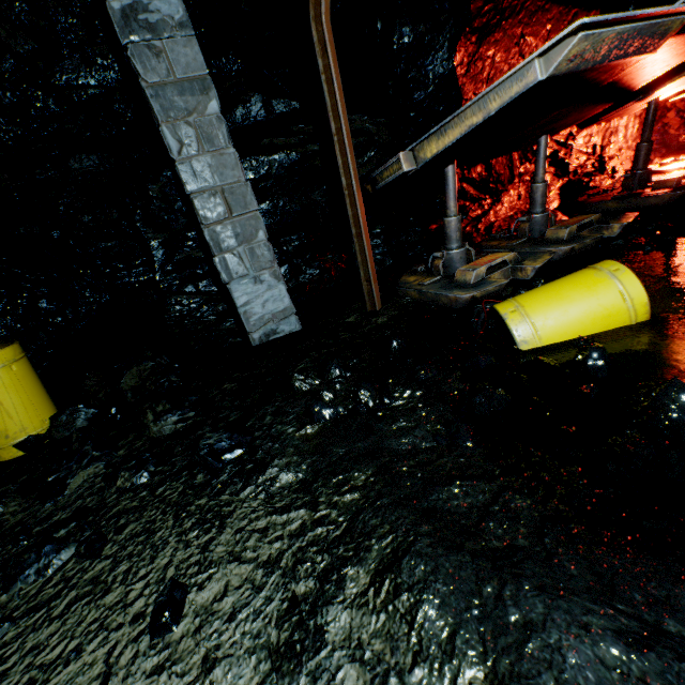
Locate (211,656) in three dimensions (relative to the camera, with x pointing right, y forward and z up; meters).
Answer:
(-0.56, 1.46, -1.34)

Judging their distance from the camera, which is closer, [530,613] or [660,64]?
[530,613]

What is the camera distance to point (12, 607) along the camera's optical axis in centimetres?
192

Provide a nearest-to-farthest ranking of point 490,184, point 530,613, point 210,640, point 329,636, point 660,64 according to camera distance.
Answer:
point 530,613
point 329,636
point 210,640
point 660,64
point 490,184

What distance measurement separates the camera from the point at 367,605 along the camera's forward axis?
1.45 m

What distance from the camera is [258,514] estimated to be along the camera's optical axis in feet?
7.07

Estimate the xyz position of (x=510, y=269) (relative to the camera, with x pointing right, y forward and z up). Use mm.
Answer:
(2294, 4691, 1004)

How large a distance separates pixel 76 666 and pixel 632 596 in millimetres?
2334

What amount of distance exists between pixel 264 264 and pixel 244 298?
56 cm

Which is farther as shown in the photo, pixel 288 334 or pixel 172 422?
pixel 288 334

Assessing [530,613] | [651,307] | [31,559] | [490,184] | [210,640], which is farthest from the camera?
[490,184]

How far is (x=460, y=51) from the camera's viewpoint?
16.5 ft

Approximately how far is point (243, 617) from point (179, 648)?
287 mm

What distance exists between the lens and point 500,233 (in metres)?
6.37

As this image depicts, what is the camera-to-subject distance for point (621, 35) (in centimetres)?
256

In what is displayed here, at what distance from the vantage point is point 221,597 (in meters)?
1.70

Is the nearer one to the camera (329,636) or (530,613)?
(530,613)

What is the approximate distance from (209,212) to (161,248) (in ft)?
4.29

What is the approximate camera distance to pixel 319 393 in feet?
10.9

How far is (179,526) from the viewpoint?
7.17 feet

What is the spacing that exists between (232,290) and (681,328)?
193 inches

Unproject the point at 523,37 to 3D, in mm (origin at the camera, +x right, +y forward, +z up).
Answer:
(2967, 5602, 4980)

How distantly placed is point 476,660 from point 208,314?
5.52 meters
